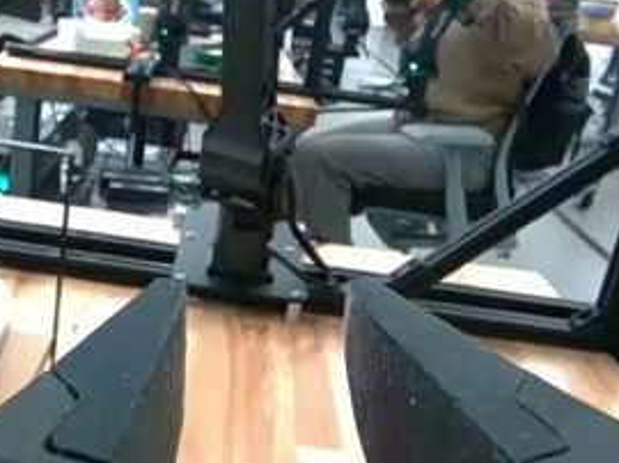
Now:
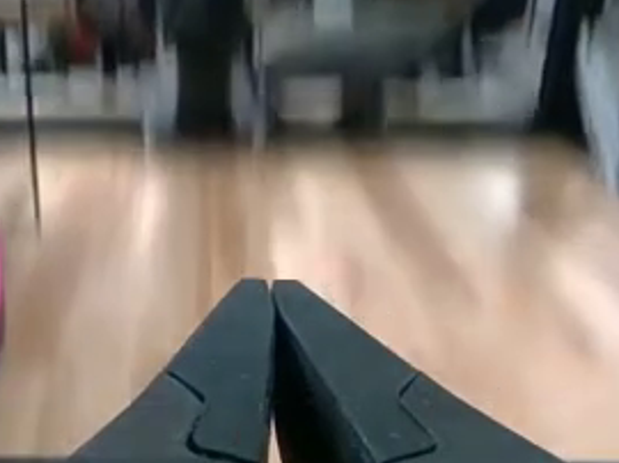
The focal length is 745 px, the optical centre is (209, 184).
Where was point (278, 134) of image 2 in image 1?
[315, 302]
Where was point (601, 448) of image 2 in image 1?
out of view
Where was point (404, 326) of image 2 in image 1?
out of view
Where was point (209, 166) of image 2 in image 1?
[240, 330]
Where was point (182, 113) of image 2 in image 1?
[217, 263]
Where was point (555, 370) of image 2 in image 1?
out of view
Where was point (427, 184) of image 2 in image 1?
hidden
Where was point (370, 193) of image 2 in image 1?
hidden
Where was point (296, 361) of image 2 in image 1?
on the gripper
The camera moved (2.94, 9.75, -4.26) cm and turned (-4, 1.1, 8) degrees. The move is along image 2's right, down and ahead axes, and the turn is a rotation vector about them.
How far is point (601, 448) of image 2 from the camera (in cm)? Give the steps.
Match in image 1: out of view, so can't triangulate
Estimated depth ≈ 35.8 cm
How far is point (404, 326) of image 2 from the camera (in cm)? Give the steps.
Match in image 1: out of view, so can't triangulate
Estimated depth ≈ 45.6 cm
